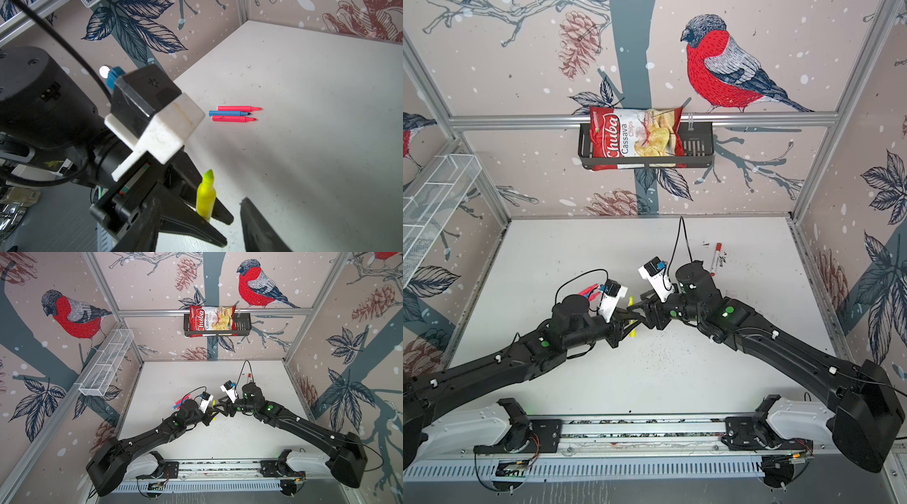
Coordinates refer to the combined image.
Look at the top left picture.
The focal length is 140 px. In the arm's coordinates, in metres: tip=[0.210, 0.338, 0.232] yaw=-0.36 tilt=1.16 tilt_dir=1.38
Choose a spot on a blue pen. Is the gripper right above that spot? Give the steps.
Blue pen: at (227, 113)
Spot straight below the gripper: (211, 211)
Offset right in the image ≈ 0.005 m
Offset up in the image ≈ 0.245 m
Image right, in the arm's axes = (cos(yaw), sin(yaw)) = (cos(-0.36), sin(-0.36)) = (0.936, -0.352)
Image up, in the arm's axes = (-sin(yaw), cos(yaw)) = (0.352, 0.936)
Move = offset right * image right + offset up * image up = 0.005 * (0.936, -0.352) + 0.245 * (0.352, 0.936) = (0.091, 0.228) m
Goal = tip + move = (0.210, 0.338) + (0.091, 0.228) = (0.301, 0.566) m
Distance to move = sqrt(0.091^2 + 0.228^2) = 0.245 m
Lined up (within 0.02 m)? 0.245 >= 0.02, so no
